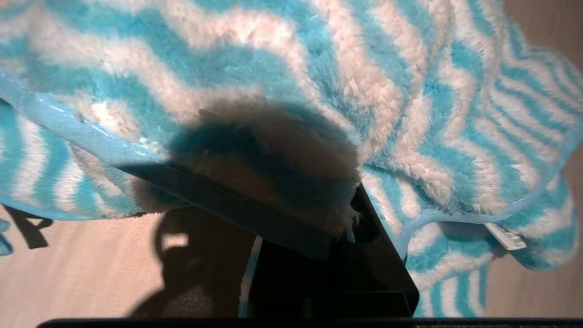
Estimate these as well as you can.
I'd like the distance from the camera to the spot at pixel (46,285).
It's roughly 14 cm from the lens.
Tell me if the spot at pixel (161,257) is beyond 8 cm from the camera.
Yes.
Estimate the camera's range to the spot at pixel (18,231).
Roughly 14 cm from the viewpoint.
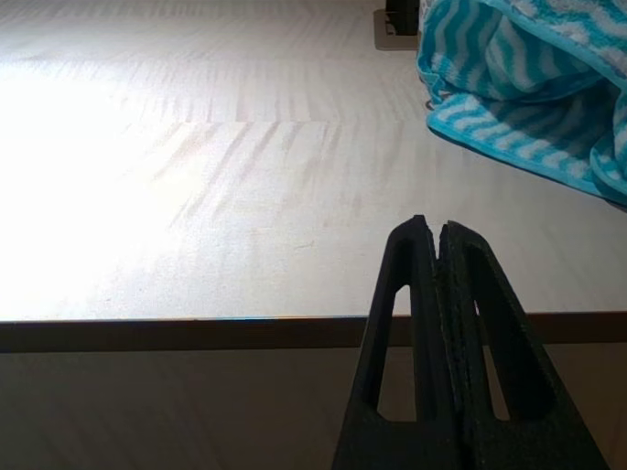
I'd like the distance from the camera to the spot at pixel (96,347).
It's roughly 28 cm from the lens.
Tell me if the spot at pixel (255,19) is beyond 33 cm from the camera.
Yes.
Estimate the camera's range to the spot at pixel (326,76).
Roughly 50 cm from the viewpoint.
